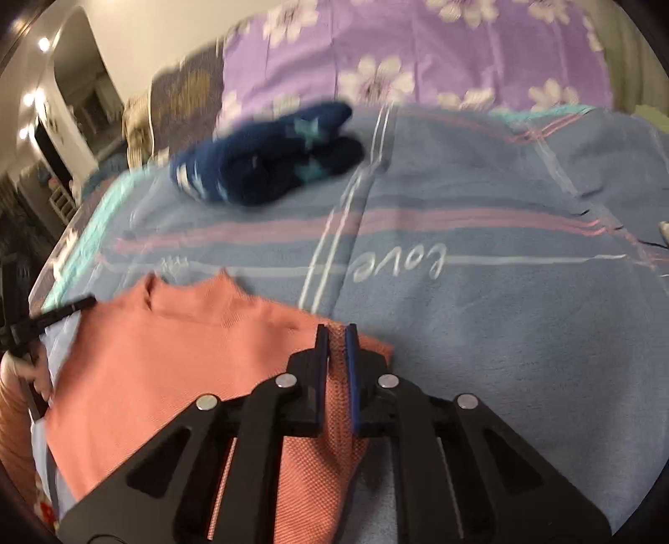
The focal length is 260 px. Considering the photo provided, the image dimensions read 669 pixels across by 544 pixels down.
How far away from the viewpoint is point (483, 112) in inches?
16.32

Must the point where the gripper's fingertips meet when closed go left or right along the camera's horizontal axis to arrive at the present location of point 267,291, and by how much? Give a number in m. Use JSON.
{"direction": "left", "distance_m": 0.051}

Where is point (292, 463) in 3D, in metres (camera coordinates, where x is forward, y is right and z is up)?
(0.088, -0.019, -0.089)

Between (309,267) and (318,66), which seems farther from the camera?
(318,66)

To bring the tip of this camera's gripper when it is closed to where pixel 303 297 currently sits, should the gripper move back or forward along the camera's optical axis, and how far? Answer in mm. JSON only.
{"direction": "forward", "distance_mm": 43}

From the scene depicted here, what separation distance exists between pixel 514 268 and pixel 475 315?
0.04m

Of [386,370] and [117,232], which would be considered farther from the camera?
[117,232]

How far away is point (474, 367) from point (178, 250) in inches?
12.21

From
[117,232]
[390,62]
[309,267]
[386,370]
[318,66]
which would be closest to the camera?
[386,370]

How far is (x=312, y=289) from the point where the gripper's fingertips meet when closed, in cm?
5.1

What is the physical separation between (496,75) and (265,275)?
81.8cm

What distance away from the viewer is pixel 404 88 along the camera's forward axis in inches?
23.20

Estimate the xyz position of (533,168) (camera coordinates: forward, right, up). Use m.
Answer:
(0.305, 0.323, 0.156)

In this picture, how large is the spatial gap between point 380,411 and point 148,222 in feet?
1.62

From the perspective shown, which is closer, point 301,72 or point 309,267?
point 309,267

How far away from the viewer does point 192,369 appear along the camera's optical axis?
147 mm

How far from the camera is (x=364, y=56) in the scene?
0.59 m

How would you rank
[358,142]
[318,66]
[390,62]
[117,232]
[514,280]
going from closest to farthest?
[514,280] < [358,142] < [117,232] < [390,62] < [318,66]

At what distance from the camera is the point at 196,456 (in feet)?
0.14

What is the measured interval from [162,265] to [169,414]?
191 millimetres

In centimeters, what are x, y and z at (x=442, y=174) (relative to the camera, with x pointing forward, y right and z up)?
(24.5, 11.4, 9.6)

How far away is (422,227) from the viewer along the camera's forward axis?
182mm

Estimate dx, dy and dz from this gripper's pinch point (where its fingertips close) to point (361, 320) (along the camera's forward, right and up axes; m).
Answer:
(0.019, 0.014, 0.004)

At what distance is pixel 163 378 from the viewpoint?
14.5cm

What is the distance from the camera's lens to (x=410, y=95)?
588 mm

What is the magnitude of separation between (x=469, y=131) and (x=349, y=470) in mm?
488

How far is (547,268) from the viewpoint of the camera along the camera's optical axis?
12.6 cm
